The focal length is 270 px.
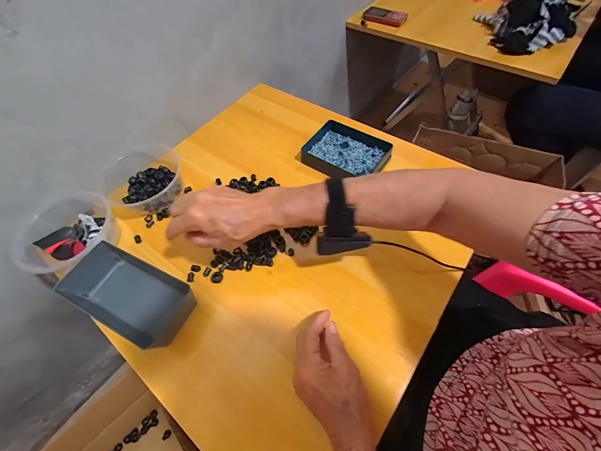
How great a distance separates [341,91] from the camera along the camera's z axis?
1.06 metres

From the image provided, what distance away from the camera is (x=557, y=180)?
0.83m

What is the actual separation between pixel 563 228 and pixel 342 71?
0.99m

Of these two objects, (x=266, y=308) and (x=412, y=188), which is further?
(x=266, y=308)

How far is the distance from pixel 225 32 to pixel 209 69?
78 millimetres

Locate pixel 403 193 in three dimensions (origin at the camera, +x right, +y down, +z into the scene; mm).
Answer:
(112, -35, 293)

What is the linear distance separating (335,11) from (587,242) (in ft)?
3.02

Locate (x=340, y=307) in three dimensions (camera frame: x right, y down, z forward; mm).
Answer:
(57, 117, 386)

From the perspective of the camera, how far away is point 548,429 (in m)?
0.23

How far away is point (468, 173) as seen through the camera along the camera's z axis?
0.28 m

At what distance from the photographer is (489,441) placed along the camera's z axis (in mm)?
266

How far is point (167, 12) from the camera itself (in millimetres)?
469

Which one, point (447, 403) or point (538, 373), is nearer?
point (538, 373)

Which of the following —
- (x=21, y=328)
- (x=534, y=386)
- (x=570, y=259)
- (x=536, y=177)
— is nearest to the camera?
(x=570, y=259)

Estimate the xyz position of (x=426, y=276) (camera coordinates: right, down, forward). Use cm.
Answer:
(18.7, 7.6, 40.2)

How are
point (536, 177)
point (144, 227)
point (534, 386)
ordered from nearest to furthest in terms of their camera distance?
point (534, 386)
point (144, 227)
point (536, 177)

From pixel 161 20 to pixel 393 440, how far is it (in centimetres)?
75.8

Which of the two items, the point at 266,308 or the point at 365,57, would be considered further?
the point at 365,57

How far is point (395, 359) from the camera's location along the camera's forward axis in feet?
1.14

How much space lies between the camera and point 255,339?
0.37 m

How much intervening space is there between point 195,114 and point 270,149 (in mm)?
187

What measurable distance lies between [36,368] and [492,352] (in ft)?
2.90

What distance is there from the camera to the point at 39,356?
59.9 centimetres
